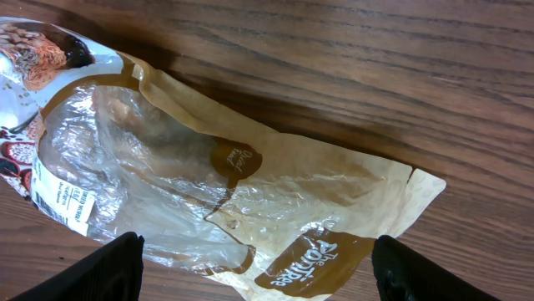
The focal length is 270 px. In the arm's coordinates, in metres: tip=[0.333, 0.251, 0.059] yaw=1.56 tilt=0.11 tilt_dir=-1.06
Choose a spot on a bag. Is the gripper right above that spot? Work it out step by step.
Bag: pixel (218, 180)
Spot straight below the gripper: (270, 198)
Offset right in the image ≈ -0.023 m
Offset up in the image ≈ 0.009 m
Image right, in the arm's axes = (cos(yaw), sin(yaw)) = (cos(1.56), sin(1.56)) = (0.011, 1.000)
Image up, in the arm's axes = (-sin(yaw), cos(yaw)) = (-1.000, 0.011)
Move = offset right × image right + offset up × image up = -0.023 × (0.011, 1.000) + 0.009 × (-1.000, 0.011) = (-0.009, -0.023) m
Target = tip + move = (0.333, 0.251) + (-0.009, -0.023) = (0.324, 0.228) m
Distance to move = √((-0.009)² + (-0.023)²) = 0.025 m
Lined up (within 0.02 m)? 0.025 ≥ 0.02, so no
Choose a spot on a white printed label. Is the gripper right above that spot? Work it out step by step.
White printed label: pixel (62, 201)
Spot straight below the gripper: (270, 198)
Offset right in the image ≈ -0.106 m
Offset up in the image ≈ -0.012 m
Image right, in the arm's axes = (cos(yaw), sin(yaw)) = (cos(1.56), sin(1.56)) = (0.011, 1.000)
Image up, in the arm's axes = (-sin(yaw), cos(yaw)) = (-1.000, 0.011)
Move = offset right × image right + offset up × image up = -0.106 × (0.011, 1.000) + (-0.012) × (-1.000, 0.011) = (0.011, -0.106) m
Target = tip + move = (0.333, 0.251) + (0.011, -0.106) = (0.344, 0.145) m
Distance to move = √(0.011² + (-0.106)²) = 0.107 m
Lined up (within 0.02 m)? 0.107 ≥ 0.02, so no
